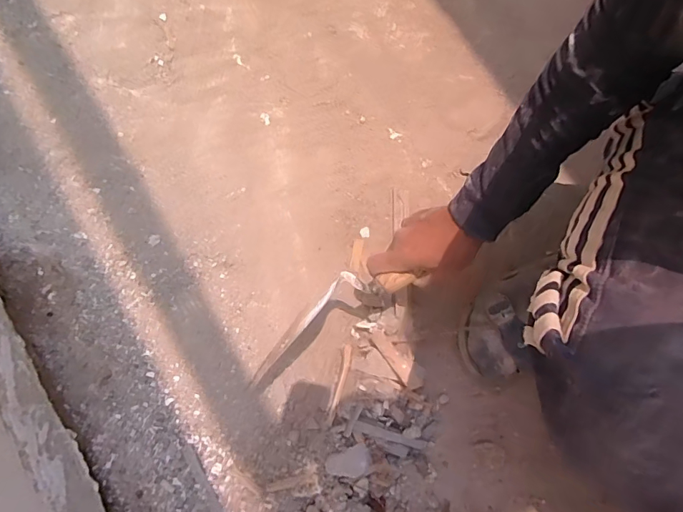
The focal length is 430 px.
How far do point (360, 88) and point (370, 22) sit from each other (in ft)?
0.400

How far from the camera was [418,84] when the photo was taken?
27.09 inches

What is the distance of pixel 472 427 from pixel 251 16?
71.4cm

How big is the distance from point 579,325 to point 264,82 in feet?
1.998

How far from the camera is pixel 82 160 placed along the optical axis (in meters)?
0.664

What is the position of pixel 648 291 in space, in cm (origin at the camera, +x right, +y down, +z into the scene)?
(14.6, 1.7, 20.1)

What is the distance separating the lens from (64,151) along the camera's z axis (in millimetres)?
666

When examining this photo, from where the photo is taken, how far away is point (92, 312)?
2.013 ft

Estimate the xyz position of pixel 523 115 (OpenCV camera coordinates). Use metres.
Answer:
(0.167, -0.128, 0.390)

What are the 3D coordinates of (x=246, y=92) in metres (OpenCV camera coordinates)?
(-0.148, -0.255, 0.682)

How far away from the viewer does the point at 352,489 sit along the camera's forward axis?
510 mm

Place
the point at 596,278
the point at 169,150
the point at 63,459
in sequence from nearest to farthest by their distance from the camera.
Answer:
1. the point at 596,278
2. the point at 63,459
3. the point at 169,150

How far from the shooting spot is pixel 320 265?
0.616m

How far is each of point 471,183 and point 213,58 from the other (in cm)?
48.3

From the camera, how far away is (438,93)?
2.245 ft

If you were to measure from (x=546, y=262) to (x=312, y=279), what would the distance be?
0.318 metres

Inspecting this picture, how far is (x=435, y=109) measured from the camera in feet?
2.214

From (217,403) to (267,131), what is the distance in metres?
0.397

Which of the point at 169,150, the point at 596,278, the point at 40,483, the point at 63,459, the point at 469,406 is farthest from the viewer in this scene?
the point at 169,150

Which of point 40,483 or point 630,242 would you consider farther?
point 40,483

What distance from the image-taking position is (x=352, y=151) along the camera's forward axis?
0.656 m

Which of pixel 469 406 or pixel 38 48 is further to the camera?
pixel 38 48

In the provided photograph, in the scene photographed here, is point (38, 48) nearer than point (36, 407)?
No
